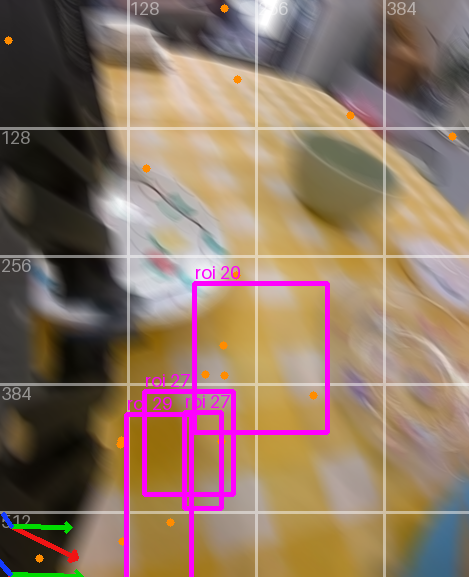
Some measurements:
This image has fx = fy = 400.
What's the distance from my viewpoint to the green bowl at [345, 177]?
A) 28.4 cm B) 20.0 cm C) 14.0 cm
A
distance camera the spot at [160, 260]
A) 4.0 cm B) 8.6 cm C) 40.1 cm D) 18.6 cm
D
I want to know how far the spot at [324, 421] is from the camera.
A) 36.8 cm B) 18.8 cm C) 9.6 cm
B
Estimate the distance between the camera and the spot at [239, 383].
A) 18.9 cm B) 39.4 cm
A
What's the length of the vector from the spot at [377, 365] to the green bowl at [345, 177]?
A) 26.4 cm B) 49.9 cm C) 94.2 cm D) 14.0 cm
D
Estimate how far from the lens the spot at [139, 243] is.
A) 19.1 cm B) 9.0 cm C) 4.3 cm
A
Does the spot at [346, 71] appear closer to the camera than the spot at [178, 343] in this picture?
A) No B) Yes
A
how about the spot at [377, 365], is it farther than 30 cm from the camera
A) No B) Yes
A
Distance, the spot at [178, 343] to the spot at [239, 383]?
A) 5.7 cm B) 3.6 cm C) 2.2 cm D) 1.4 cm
B
